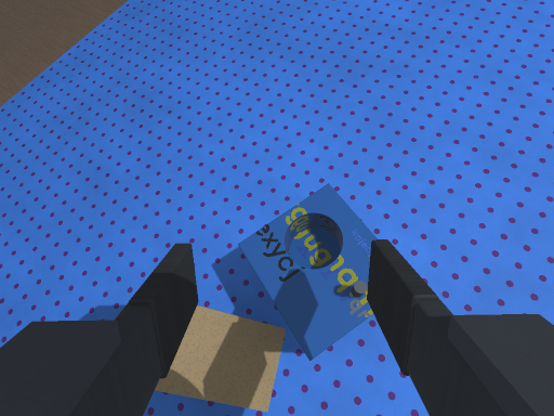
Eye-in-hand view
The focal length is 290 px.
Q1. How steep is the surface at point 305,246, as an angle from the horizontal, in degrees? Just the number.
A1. 0

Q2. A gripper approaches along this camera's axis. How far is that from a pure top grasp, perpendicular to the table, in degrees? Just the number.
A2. 25

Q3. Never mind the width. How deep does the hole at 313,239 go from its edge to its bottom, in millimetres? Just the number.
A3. 25

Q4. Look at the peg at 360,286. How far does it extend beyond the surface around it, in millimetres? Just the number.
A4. 15

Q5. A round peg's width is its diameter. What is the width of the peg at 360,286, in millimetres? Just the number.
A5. 6

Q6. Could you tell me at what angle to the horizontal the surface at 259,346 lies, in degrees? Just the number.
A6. 29

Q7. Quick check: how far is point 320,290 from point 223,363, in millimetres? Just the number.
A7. 89

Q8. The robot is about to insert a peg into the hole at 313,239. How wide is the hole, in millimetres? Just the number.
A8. 32

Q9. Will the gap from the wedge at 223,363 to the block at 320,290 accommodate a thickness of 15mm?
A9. no

